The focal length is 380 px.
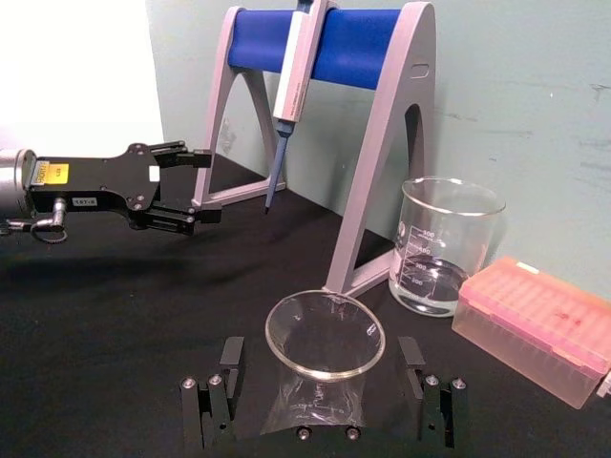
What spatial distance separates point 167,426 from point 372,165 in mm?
262

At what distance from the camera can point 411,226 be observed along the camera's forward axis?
34.9cm

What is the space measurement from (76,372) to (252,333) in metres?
0.14

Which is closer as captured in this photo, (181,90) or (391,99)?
(391,99)

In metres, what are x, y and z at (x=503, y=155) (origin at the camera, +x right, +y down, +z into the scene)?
(0.200, -0.074, 0.372)

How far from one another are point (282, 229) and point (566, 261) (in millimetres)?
329

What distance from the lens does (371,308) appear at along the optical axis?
0.38 metres

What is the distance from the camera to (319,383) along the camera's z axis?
0.13 meters

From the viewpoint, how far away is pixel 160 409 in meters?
0.27

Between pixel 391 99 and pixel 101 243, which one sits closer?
pixel 391 99

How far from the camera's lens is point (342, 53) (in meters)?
0.36

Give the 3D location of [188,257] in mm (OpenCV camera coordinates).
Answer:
(-137, 33, 449)

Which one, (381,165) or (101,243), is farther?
(101,243)

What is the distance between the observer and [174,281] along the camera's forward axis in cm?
40.5

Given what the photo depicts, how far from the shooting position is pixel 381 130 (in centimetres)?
32.9

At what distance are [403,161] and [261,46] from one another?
0.22 metres

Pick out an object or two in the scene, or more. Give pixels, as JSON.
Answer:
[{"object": "flask", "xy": [323, 336]}]

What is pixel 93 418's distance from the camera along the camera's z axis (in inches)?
10.24
